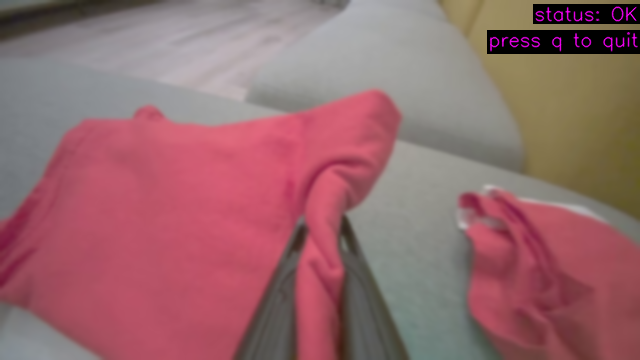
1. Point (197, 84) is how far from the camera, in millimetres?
approx. 1179 millimetres
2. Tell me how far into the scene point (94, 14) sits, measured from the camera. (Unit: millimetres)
approx. 1886 millimetres
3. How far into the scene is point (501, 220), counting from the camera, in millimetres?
approx. 169 millimetres
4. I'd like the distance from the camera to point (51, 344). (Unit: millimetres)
approx. 110 millimetres
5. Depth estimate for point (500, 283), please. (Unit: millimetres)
approx. 145 millimetres
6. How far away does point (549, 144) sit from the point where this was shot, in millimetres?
approx. 441 millimetres
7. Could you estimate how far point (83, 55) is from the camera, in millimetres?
approx. 1317 millimetres
